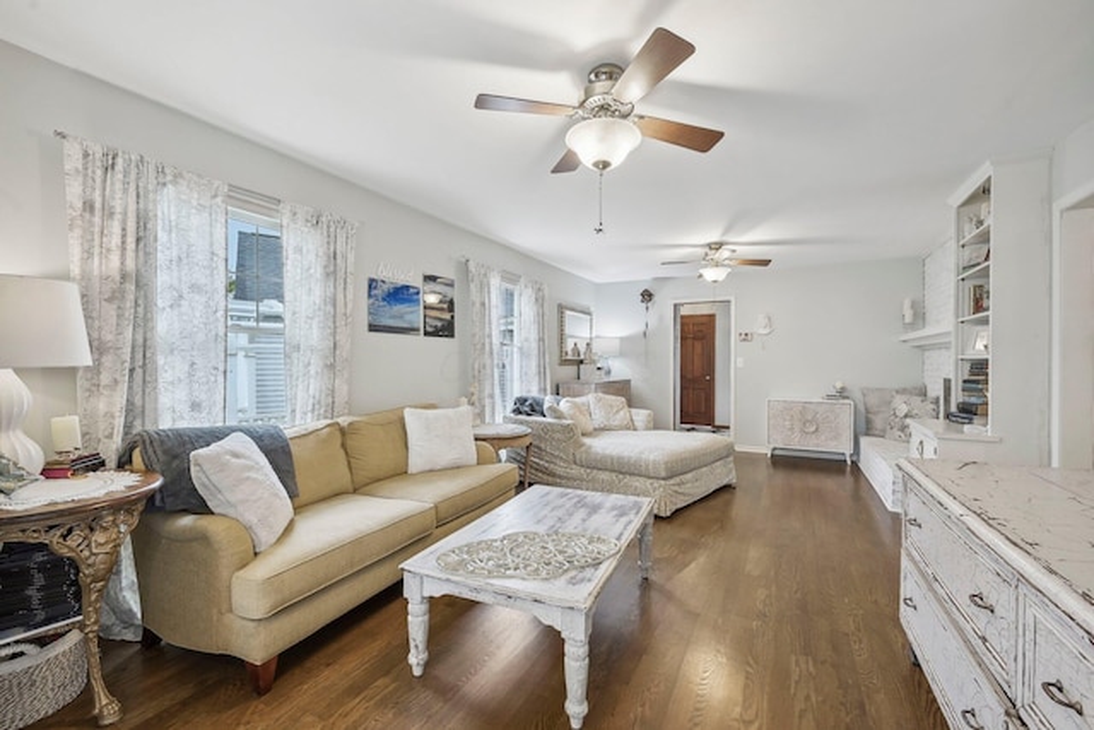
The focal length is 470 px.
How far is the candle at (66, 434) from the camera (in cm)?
183.4
